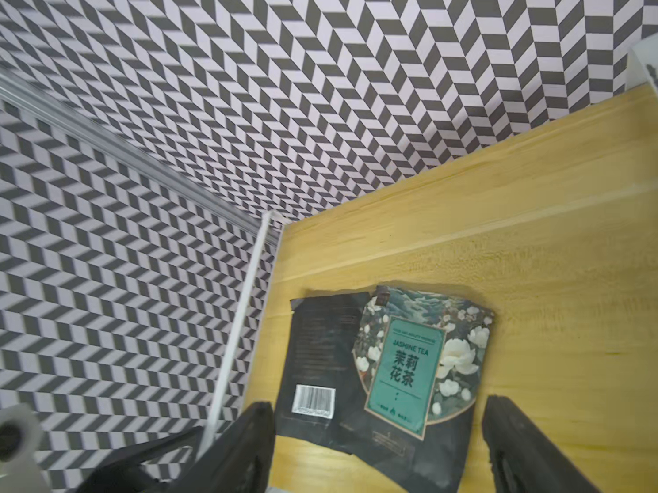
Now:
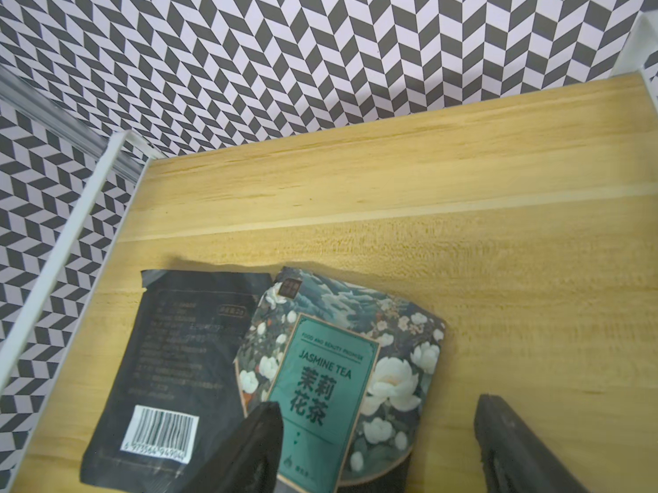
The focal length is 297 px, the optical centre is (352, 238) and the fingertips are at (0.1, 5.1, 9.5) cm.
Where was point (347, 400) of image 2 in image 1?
[427, 369]
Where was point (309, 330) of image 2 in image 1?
[397, 326]
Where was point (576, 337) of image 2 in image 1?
[599, 312]
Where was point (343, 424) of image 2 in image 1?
[426, 385]
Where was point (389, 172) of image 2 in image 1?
[444, 207]
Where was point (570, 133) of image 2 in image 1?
[589, 148]
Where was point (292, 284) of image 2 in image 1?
[383, 297]
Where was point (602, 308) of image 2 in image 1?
[620, 287]
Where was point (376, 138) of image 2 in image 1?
[434, 181]
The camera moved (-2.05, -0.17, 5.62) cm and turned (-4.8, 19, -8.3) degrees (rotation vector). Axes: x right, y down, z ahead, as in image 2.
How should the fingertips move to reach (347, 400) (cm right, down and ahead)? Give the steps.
In image 1: (427, 369)
Lens distortion: small
With the camera's turn undone = (427, 369) rotated by (4.8, -19, 8.3) degrees = (310, 340)
Shift in y = 340 − 400 = -60 px
Pixels from centre = 340 − 238 = 102 px
Depth = (focal length × move down − pixels from centre × move ahead) ÷ shift = (297 × (-0.17) − 102 × 5.62) ÷ (-60) = (-50.49 − 573.24) ÷ (-60) = -623.73 ÷ (-60) = 10.4 cm
Right of the camera ≈ -0.2 cm
Down from the camera ≈ 5.3 cm
Offset = (right, down, depth) − fingertips = (-0.2, 5.3, 10.4) − (0.1, 5.1, 9.5) = (-0.3, 0.2, 0.9) cm
Between the fingers? maybe
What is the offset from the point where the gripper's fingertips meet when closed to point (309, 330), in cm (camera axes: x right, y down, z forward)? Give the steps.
In image 1: (397, 326)
Lens distortion: small, but non-square pixels can throw off triangulation
Depth by eye ≈ 11.5 cm
Right of the camera ≈ -1.7 cm
Down from the camera ≈ 3.3 cm
Offset = (right, down, depth) − fingertips = (-1.7, 3.3, 11.5) − (0.1, 5.1, 9.5) = (-1.8, -1.8, 2.0) cm
Between the fingers? no
